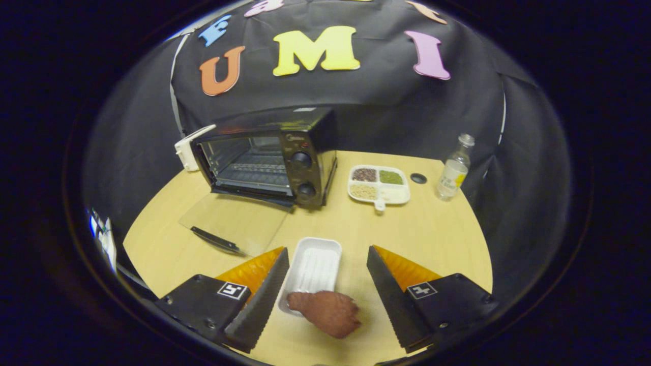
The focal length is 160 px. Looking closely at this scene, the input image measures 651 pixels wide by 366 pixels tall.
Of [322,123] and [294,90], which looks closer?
[322,123]

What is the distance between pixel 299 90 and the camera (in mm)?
558

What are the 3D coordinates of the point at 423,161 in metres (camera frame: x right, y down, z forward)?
(0.341, -0.099, 0.524)

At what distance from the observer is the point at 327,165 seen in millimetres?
362

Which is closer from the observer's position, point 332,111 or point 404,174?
point 332,111

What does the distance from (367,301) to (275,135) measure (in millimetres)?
351

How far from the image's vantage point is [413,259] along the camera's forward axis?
244 mm

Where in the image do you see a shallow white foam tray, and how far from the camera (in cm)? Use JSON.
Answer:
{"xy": [313, 267], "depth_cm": 23.6}

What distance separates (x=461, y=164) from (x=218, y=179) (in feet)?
2.122

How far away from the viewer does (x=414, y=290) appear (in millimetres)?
62

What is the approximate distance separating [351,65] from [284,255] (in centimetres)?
70.7

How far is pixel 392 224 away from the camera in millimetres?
319

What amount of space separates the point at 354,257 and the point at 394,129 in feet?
1.920

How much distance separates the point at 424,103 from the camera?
1.637 ft

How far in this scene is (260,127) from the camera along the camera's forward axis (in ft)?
0.924

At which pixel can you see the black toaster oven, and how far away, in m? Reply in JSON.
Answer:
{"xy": [266, 157], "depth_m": 0.496}

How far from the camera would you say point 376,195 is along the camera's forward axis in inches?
14.75

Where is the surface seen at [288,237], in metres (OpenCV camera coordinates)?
(-0.084, 0.119, 0.308)

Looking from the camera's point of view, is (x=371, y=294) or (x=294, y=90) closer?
(x=371, y=294)

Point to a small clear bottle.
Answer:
[453, 170]

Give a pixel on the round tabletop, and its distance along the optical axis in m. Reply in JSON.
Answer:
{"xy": [432, 239], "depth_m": 0.275}
